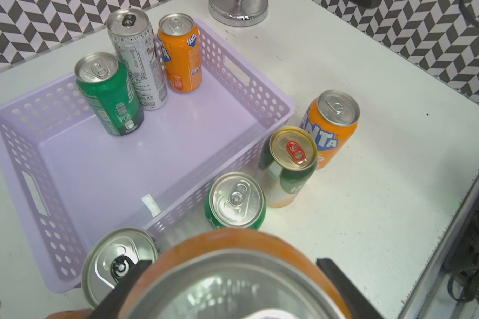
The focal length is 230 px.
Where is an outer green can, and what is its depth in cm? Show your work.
Pixel: (103, 82)
Edges: (88, 102), (131, 84)
Apparent size = sqrt((131 - 88)^2 + (102 - 84)^2) = 47 px
Actual size: about 6.2 cm
Depth = focal length * actual size / apparent size = 230 * 6.2 / 47 = 30.3 cm
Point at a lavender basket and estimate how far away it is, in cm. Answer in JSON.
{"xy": [89, 183], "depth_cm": 35.5}
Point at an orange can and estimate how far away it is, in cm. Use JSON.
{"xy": [178, 31], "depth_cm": 36.2}
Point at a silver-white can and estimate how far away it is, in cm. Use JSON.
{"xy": [129, 25], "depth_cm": 31.3}
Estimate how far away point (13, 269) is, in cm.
29.6
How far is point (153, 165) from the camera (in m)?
0.373
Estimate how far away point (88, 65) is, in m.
0.317
